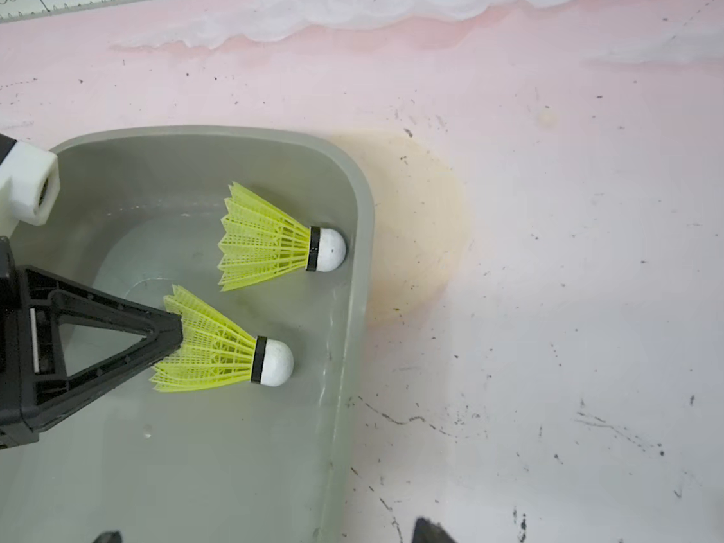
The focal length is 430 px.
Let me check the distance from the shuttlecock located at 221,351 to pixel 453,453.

~13.6cm

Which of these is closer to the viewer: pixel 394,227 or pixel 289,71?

Pixel 394,227 is closer to the camera.

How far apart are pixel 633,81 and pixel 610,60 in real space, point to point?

My estimate is 2.3cm.

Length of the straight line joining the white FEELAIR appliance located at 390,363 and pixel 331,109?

I don't see the white FEELAIR appliance anywhere in the frame.

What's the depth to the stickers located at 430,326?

I can't tell, because I don't see any stickers.

